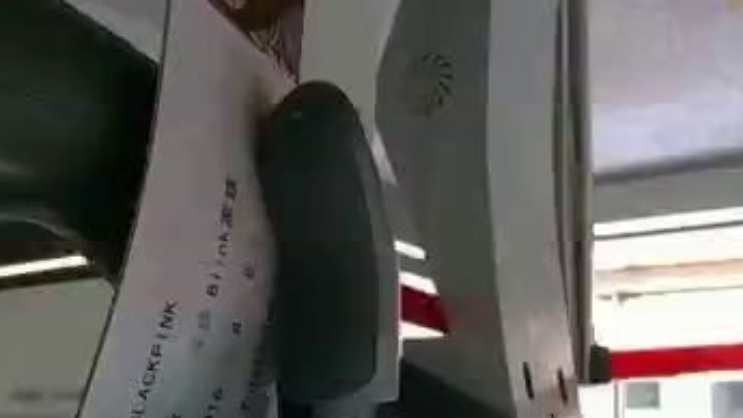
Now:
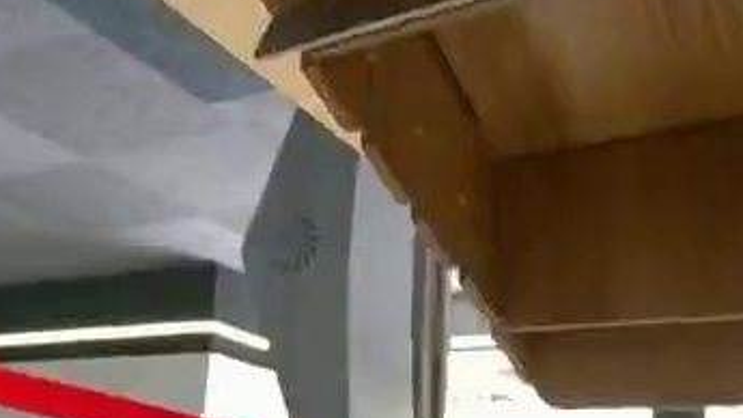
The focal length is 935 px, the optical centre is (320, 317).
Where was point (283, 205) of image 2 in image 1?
[415, 47]
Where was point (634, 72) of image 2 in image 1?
out of view
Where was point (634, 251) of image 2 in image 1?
out of view
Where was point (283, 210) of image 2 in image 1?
[415, 51]
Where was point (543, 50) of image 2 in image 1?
out of view
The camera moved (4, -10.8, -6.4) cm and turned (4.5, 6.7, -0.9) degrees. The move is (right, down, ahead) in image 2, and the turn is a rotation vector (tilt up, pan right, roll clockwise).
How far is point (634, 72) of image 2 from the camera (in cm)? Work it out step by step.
Same point in image 1: out of view, so can't triangulate
Estimated depth ≈ 23.4 cm
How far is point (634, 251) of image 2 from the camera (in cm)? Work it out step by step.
Same point in image 1: out of view, so can't triangulate
Estimated depth ≈ 24.5 cm
